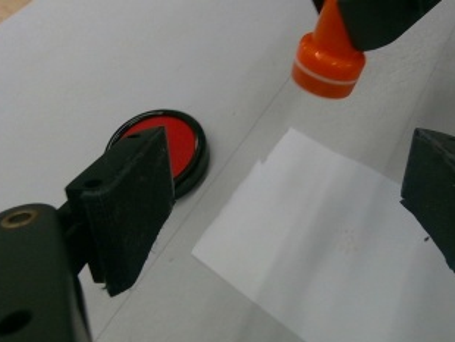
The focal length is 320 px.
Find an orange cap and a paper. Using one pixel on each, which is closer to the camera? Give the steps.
Orange cap: pixel (328, 63), depth ≈ 11.2 cm
Paper: pixel (313, 242), depth ≈ 18.0 cm
Comparison: 11.2 < 18.0
Closer to the camera: orange cap
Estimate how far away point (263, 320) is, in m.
0.163
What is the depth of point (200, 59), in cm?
26.3
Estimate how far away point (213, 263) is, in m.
0.179
